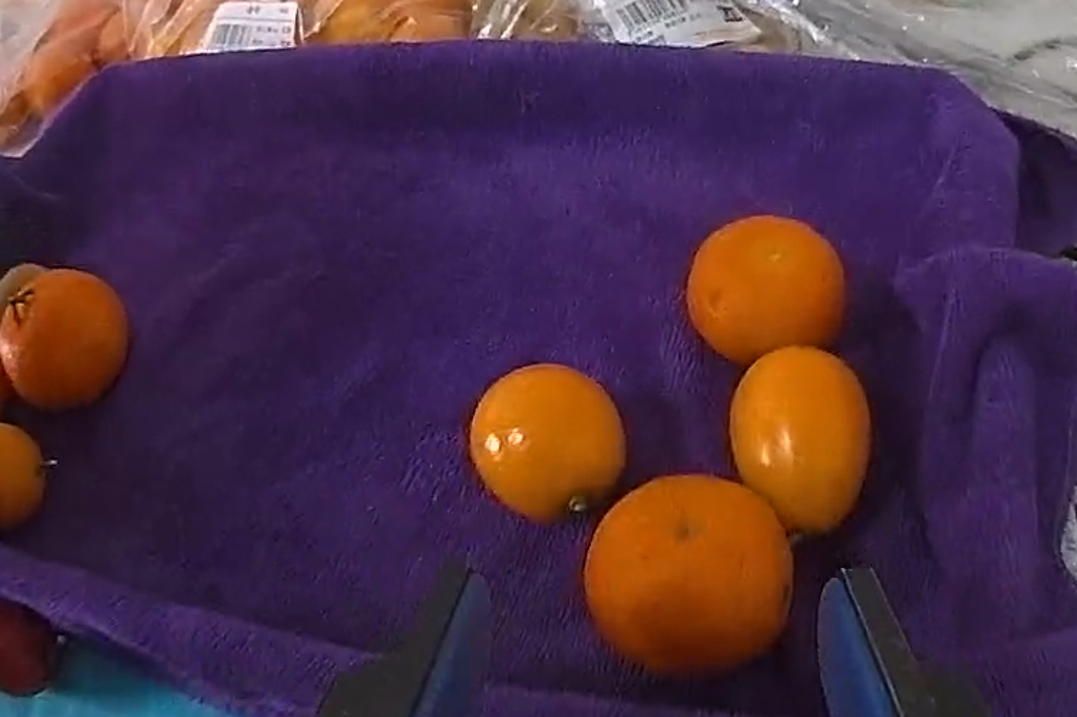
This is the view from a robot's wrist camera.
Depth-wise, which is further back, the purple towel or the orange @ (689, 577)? purple towel
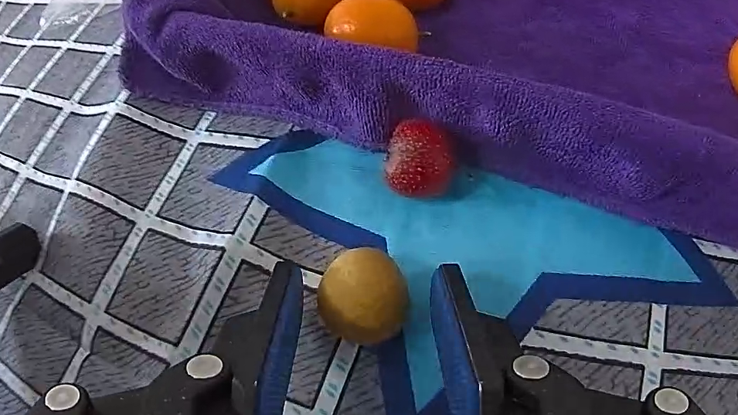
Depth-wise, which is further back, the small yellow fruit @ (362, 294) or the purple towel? purple towel
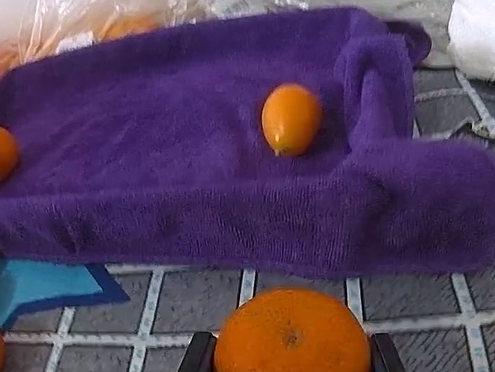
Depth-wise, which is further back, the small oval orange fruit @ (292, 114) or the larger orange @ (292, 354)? small oval orange fruit
